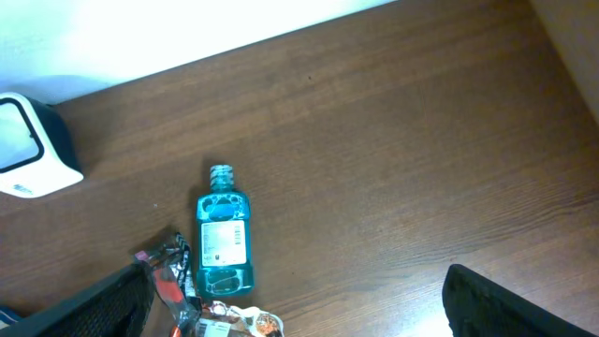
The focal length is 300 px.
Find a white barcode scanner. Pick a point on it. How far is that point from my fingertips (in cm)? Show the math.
Where the fingertips would meet: pixel (296, 279), depth ~ 9.5 cm
White barcode scanner: pixel (40, 169), depth ~ 39.8 cm
Forward = object depth - fingertip depth = 39.8 - 9.5 = 30.3 cm
Right of the fingertips ~ -33.9 cm
Down from the fingertips ~ -3.2 cm
Distance = sqrt(forward**2 + right**2 + down**2) = sqrt(30.3**2 + (-33.9)**2 + (-3.2)**2) = 45.6 cm
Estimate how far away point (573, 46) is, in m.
0.487
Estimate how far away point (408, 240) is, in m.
0.442
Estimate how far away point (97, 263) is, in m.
0.431
